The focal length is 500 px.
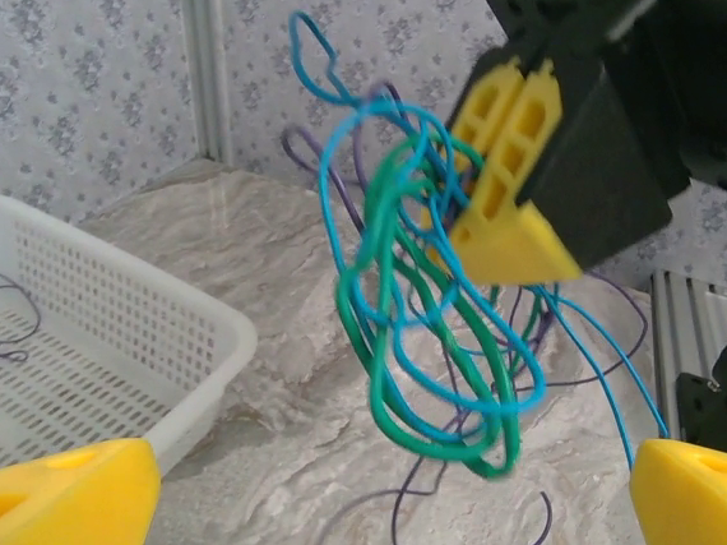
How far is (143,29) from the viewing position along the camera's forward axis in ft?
2.245

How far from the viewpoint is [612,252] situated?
145 mm

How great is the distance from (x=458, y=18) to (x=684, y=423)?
52.9 cm

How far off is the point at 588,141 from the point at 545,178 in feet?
0.047

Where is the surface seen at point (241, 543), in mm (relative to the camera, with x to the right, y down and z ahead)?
(-86, 192, 354)

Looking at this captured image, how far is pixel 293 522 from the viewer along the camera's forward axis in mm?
368

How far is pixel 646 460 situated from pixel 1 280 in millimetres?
583

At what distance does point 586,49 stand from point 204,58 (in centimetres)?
77.3

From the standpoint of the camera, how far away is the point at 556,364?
520 mm

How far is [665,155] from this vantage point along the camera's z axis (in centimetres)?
13.8

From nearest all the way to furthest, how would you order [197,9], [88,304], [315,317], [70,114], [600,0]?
[600,0] → [88,304] → [315,317] → [70,114] → [197,9]

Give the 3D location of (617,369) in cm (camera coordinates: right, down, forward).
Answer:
(27.4, 10.4, 52.2)

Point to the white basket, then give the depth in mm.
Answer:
[163, 318], 421 mm

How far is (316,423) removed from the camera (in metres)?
0.439

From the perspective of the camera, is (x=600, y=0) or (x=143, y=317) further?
(x=143, y=317)

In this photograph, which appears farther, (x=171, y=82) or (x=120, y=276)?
(x=171, y=82)

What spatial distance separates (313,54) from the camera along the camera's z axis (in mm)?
732

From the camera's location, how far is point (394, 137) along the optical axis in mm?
748
